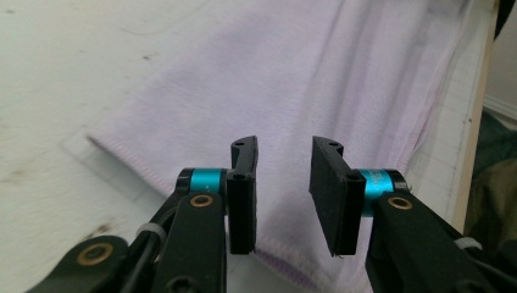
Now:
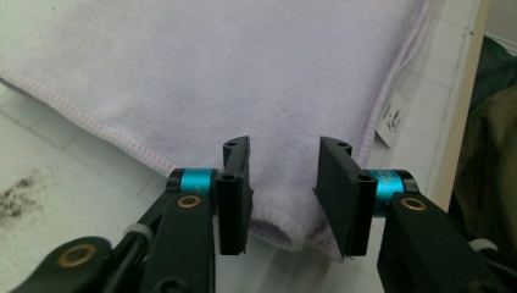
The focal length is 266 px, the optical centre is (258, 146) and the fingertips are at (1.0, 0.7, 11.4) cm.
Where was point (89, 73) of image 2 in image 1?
[161, 140]
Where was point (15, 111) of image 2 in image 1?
[96, 164]
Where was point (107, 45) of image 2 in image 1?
[176, 117]
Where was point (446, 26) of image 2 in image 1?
[449, 112]
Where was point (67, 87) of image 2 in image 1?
[145, 152]
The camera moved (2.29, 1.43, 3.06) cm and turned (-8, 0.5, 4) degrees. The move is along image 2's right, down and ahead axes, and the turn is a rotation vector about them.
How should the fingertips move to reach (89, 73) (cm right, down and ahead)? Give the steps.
Match in image 1: (161, 140)
Lens distortion: small
With the camera's turn undone = (161, 140) rotated by (8, -0.5, -4) degrees = (156, 109)
Shift in x = 156 - 89 = 67 px
Pixels from centre = 156 - 258 = -102 px
Depth = (focal length * move right - pixels from centre * move ahead) / shift = (266 * 2.29 - (-102) * 3.06) / 67 = (609.14 - (-312.12)) / 67 = 921.26 / 67 = 13.8 cm
Right of the camera = (x - centre x) * depth / focal length = (89 - 258) * 13.8 / 266 = -8.8 cm
Down from the camera = (y - centre y) * depth / focal length = (73 - 146) * 13.8 / 266 = -3.8 cm
Offset = (right, down, depth) - fingertips = (-8.8, -3.8, 13.8) - (1.0, 0.7, 11.4) = (-9.8, -4.5, 2.4) cm
Would the fingertips close on that exact spot? no
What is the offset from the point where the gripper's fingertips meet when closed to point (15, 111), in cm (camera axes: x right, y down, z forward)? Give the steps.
Match in image 1: (96, 164)
Lens distortion: small
With the camera's turn undone = (96, 164) rotated by (8, -0.5, -4) degrees = (94, 138)
Shift in x = 94 - 15 = 79 px
Pixels from centre = 94 - 258 = -164 px
Depth = (focal length * move right - pixels from centre * move ahead) / shift = (266 * 2.29 - (-164) * 3.06) / 79 = (609.14 - (-501.84)) / 79 = 1110.98 / 79 = 14.1 cm
Right of the camera: about -13.1 cm
Down from the camera: about -1.9 cm
Offset = (right, down, depth) - fingertips = (-13.1, -1.9, 14.1) - (1.0, 0.7, 11.4) = (-14.1, -2.6, 2.7) cm
Would the fingertips close on that exact spot? no
